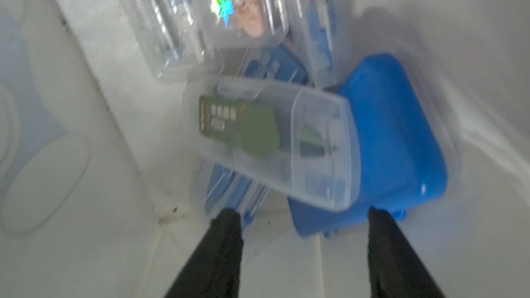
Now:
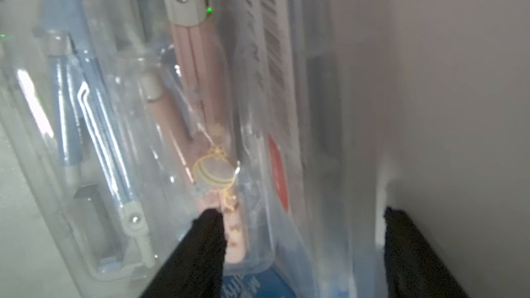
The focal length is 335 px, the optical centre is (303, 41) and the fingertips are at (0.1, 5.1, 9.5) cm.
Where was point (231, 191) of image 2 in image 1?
out of view
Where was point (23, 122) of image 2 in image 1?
out of view
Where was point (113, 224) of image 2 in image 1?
[171, 22]
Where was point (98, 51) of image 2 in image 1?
out of view
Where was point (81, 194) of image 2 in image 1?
out of view
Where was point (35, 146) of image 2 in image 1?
out of view
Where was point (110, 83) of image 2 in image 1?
out of view
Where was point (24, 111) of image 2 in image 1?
out of view
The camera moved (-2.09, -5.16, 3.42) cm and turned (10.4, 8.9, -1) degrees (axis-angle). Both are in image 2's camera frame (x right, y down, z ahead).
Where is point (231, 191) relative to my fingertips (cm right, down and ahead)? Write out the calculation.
Match in image 1: out of view, so can't triangulate
Estimated depth ~ 11.9 cm
Right of the camera ~ -2.6 cm
Down from the camera ~ 5.0 cm
From the fingertips = (right, down, depth) - fingertips = (-2.6, 5.0, 11.9) - (0.1, 5.1, 9.5) = (-2.7, -0.1, 2.4) cm
Between the fingers? no
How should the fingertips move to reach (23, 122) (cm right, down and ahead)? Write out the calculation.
Match in image 1: out of view, so can't triangulate
Estimated depth ~ 13.3 cm
Right of the camera ~ -11.1 cm
Down from the camera ~ 3.0 cm
From the fingertips = (right, down, depth) - fingertips = (-11.1, 3.0, 13.3) - (0.1, 5.1, 9.5) = (-11.2, -2.1, 3.8) cm
Between the fingers? no
